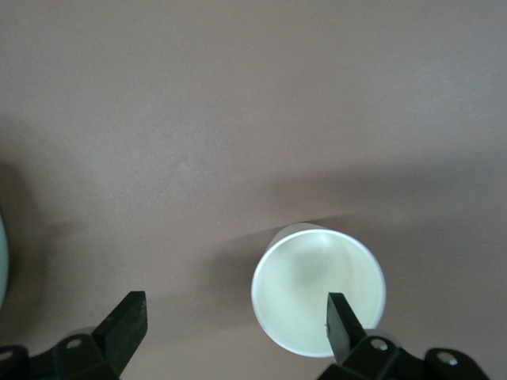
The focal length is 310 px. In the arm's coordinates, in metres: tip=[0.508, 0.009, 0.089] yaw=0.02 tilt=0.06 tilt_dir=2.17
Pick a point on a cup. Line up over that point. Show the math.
Cup: at (309, 261)
Spot straight below the gripper: (248, 263)
Offset right in the image: about 0.051 m
Offset up in the image: about 0.002 m
Image right, in the arm's axes = (cos(yaw), sin(yaw)) = (cos(0.02), sin(0.02)) = (1.000, 0.020)
Image up, in the arm's axes = (-sin(yaw), cos(yaw)) = (-0.020, 1.000)
Move = offset right * image right + offset up * image up = 0.051 * (1.000, 0.020) + 0.002 * (-0.020, 1.000) = (0.051, 0.003) m
Goal = tip + move = (0.508, 0.009) + (0.051, 0.003) = (0.559, 0.012) m
Length of the move = sqrt(0.051^2 + 0.003^2) = 0.051 m
Lined up already (within 0.02 m)? 0.051 >= 0.02, so no
